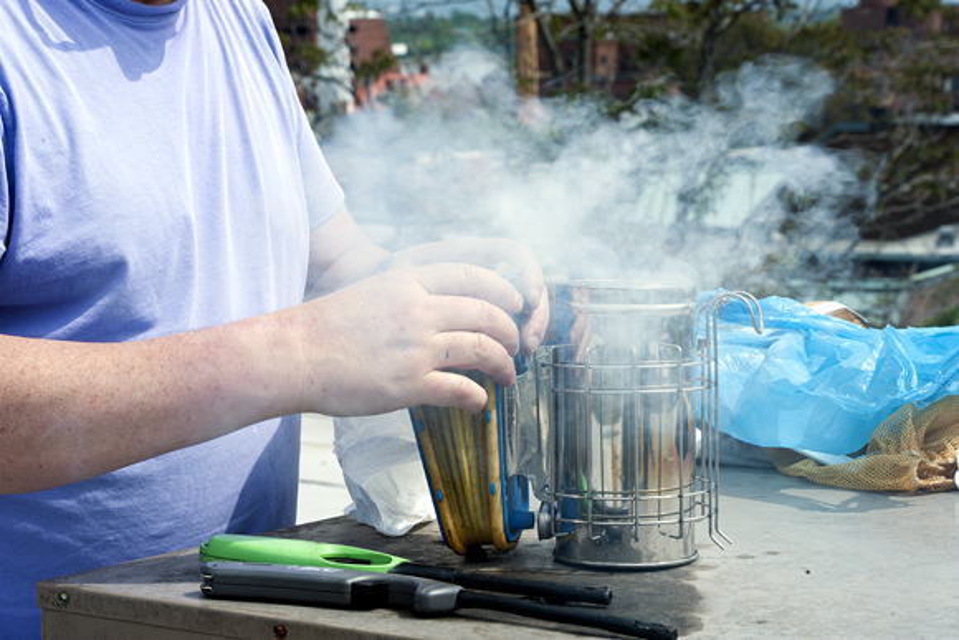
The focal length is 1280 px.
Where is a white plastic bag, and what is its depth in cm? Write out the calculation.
Location: (382, 472)
Endpoints: (362, 417), (405, 531)
Apparent span = sqrt((405 - 362)**2 + (531 - 417)**2) = 122 px
Real span ~ 9.0 cm
Depth = focal length * real span / apparent span = 1280 * 9.0 / 122 = 94.4 cm
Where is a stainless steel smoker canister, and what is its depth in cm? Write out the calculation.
Location: (630, 424)
Endpoints: (627, 566), (630, 281)
Apparent span = sqrt((630 - 627)**2 + (566 - 281)**2) = 285 px
Real span ~ 18.0 cm
Depth = focal length * real span / apparent span = 1280 * 18.0 / 285 = 80.8 cm
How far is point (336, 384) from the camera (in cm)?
75.4
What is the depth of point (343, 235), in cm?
105.6
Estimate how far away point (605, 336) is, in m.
0.818
